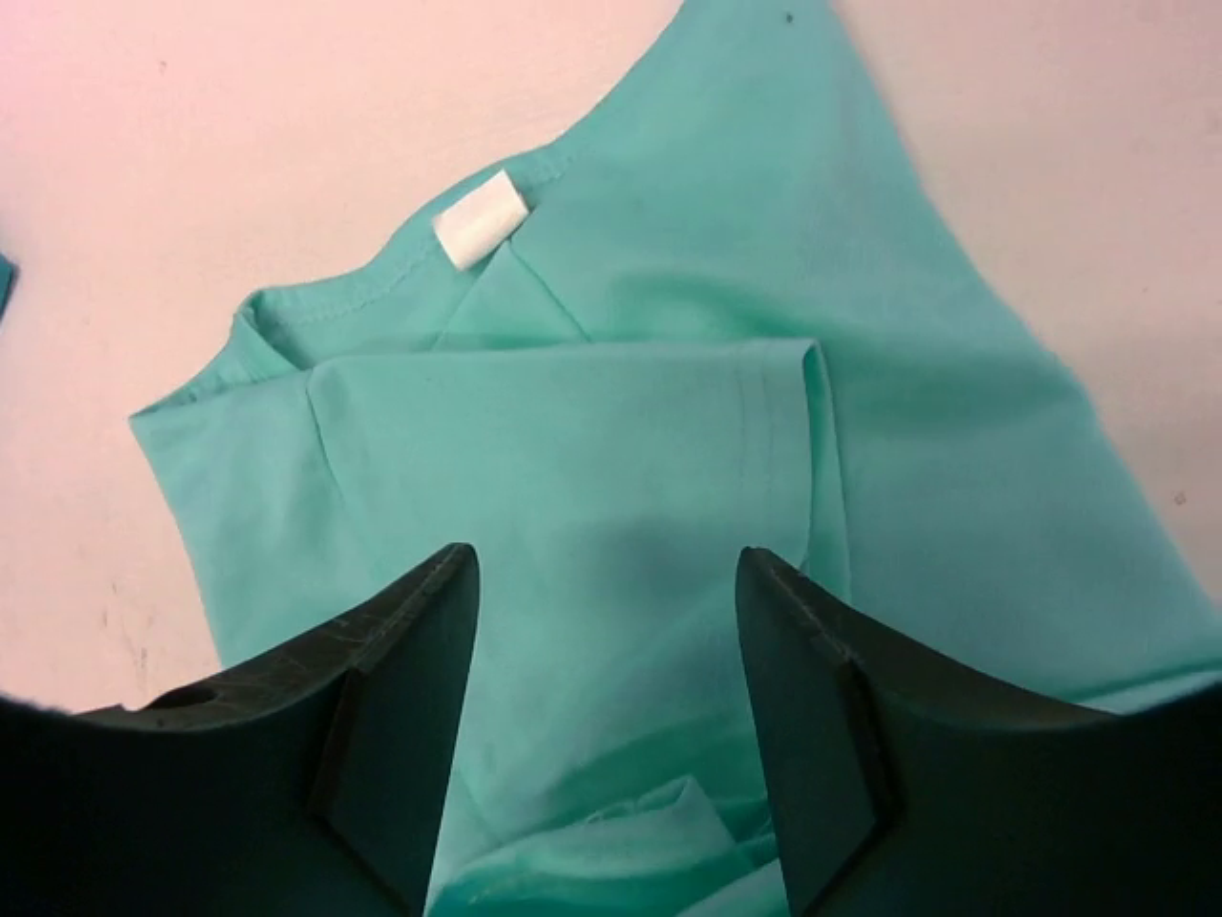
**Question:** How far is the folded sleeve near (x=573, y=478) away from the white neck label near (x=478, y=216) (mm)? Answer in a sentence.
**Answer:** The direct distance between the folded sleeve near (x=573, y=478) and the white neck label near (x=478, y=216) works out to 81 millimetres.

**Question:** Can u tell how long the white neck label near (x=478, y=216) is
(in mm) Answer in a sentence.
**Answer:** Measured end to end, the white neck label near (x=478, y=216) is approximately 28 millimetres.

